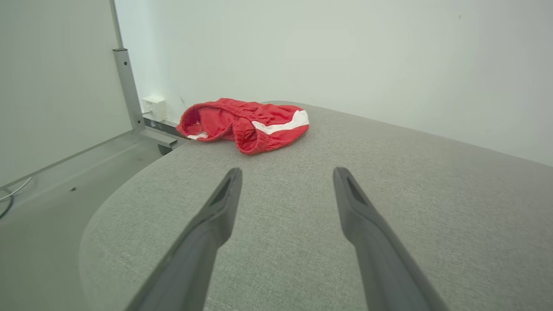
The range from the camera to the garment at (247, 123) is 13.9 in.
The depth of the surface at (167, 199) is 10.8 in.
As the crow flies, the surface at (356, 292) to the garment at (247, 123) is 10.3 in.
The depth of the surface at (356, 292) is 7.6 in.
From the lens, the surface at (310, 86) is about 28.7 in away.
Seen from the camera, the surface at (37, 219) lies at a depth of 24.2 in.
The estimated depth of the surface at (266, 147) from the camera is 13.5 in.
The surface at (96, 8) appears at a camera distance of 27.6 in.
